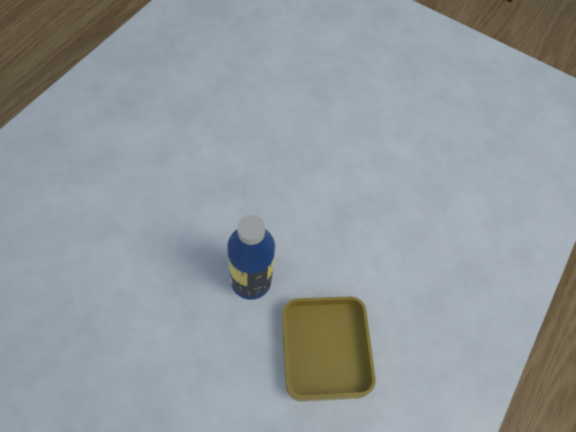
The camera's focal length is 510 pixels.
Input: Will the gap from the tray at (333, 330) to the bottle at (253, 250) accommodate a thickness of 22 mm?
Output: Yes
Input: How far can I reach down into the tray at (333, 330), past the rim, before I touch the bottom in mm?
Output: 21
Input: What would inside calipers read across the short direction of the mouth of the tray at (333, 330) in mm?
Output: 102
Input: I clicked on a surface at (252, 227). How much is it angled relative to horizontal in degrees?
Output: 0
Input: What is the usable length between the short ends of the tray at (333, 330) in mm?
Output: 118
